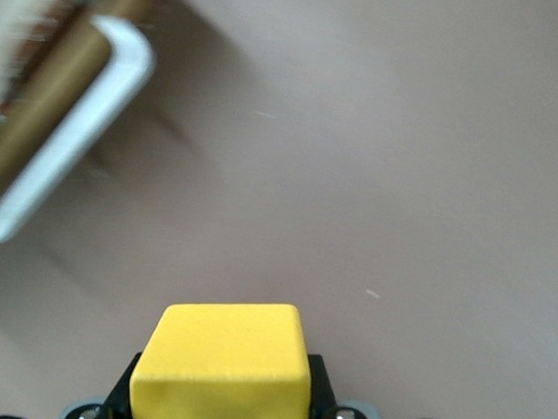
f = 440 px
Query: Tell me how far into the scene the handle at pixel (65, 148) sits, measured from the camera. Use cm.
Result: 26.0cm.
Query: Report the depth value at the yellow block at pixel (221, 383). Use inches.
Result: 4.7in.
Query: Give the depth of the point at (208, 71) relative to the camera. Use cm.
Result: 39.7cm.
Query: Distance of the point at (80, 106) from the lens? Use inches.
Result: 10.1in.
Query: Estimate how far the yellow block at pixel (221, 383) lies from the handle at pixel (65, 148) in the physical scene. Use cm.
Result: 20.0cm.
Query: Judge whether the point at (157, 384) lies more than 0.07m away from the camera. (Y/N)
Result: Y.
